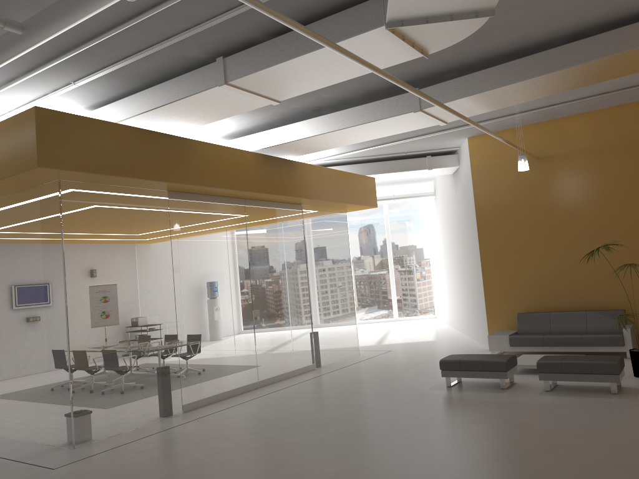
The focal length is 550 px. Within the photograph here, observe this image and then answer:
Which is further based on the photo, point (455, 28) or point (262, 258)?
point (262, 258)

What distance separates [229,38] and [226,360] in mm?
5060

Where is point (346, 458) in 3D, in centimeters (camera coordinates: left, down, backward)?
(-26, 216, -547)

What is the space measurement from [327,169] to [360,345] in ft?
16.4

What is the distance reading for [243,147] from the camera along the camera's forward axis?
9.61 metres

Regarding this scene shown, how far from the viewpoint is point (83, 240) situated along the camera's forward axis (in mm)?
7059

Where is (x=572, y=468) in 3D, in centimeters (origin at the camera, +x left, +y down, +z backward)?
(-215, 195, -470)

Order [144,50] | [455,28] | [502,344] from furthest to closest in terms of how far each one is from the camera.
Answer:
[502,344]
[144,50]
[455,28]

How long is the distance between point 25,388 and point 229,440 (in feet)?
9.68

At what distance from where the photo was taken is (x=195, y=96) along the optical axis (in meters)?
6.72

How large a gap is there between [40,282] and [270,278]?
4.03m

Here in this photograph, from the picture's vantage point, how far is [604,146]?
409 inches

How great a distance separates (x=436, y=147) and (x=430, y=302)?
8420 millimetres

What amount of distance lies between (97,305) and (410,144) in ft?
24.6

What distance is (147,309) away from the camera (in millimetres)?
7756

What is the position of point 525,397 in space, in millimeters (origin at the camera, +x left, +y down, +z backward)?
(-2704, 2074, -7256)

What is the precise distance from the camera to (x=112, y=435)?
23.2ft

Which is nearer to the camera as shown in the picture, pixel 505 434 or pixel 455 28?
pixel 455 28

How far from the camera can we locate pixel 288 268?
10.6 metres

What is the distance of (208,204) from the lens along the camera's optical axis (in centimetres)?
897

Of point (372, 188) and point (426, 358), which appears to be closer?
point (426, 358)

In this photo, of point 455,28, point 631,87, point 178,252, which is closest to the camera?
point 455,28

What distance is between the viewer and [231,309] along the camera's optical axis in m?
9.16
